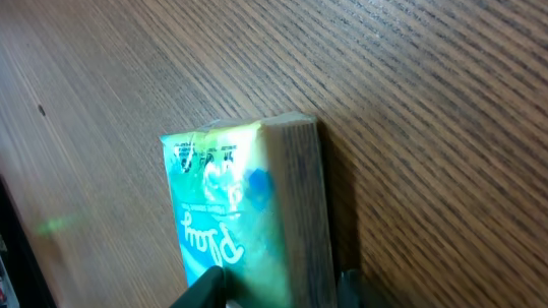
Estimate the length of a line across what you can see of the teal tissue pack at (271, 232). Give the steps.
True size ≈ 4.7 cm
Endpoints: (179, 243), (327, 226)
Size in pixels = √((327 - 179)² + (243 - 226)²) = 149 px
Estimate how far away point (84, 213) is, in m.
0.241
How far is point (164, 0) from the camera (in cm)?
13.7
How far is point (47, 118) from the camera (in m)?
0.259
